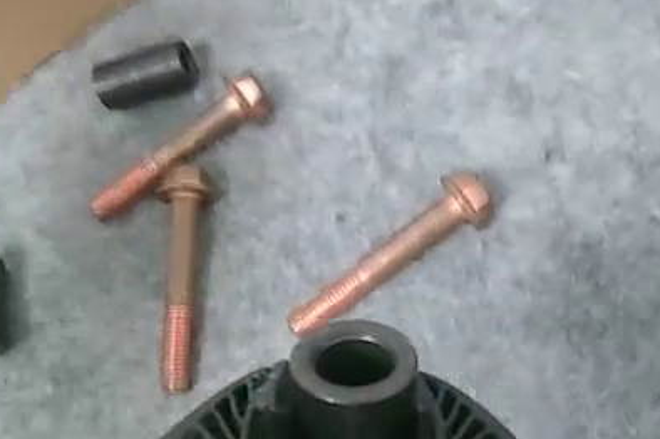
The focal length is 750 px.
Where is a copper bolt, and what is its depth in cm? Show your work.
Position in the image: (466, 205)
Edge pixels: (320, 291), (485, 188)
Span in pixels = √((485 - 320)² + (291 - 188)²) = 195 px
Real span ≈ 6.2 cm
Depth = focal length · real span / span in pixels = 750 · 6.2 / 195 = 23.8 cm
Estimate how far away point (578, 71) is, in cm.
25.2
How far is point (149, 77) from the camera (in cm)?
27.1
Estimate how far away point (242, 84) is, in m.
0.26
